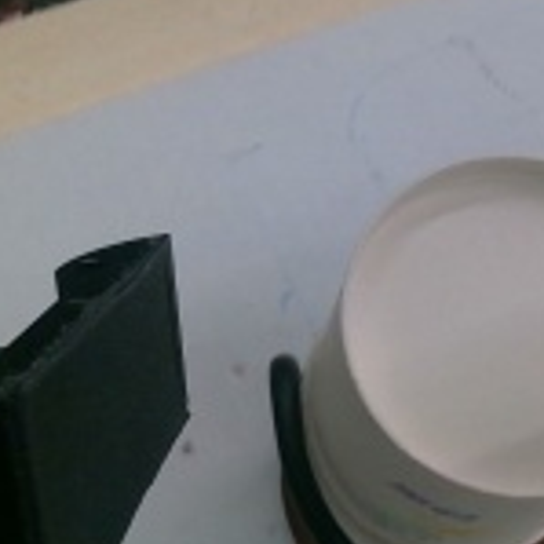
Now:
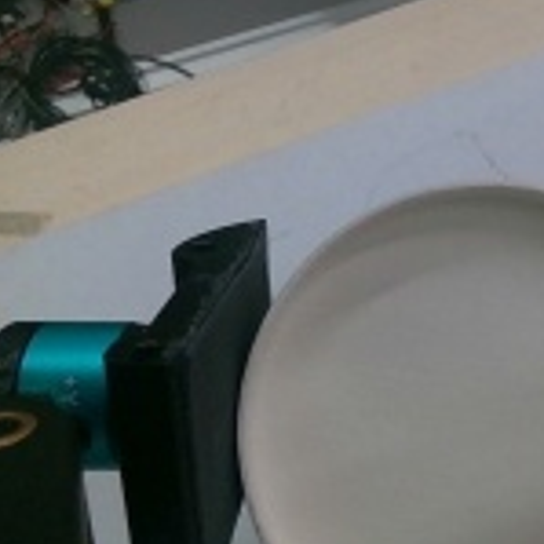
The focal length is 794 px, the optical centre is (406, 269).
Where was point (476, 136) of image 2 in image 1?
[470, 44]
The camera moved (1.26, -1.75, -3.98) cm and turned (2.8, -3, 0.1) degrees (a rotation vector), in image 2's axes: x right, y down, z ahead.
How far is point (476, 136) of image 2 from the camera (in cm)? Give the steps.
Same point in image 1: (470, 44)
Lens distortion: small
Without the rotation = (470, 44) rotated by (-2.8, 3, -0.1) degrees = (511, 84)
Shift in y = 84 - 136 = -52 px
Pixels from centre = 84 - 269 = -185 px
Depth = (focal length * move down - pixels from centre * move ahead) / shift = (794 * (-1.75) - (-185) * (-3.98)) / (-52) = (-1389.5 - 736.3) / (-52) = -2125.8 / (-52) = 40.9 cm
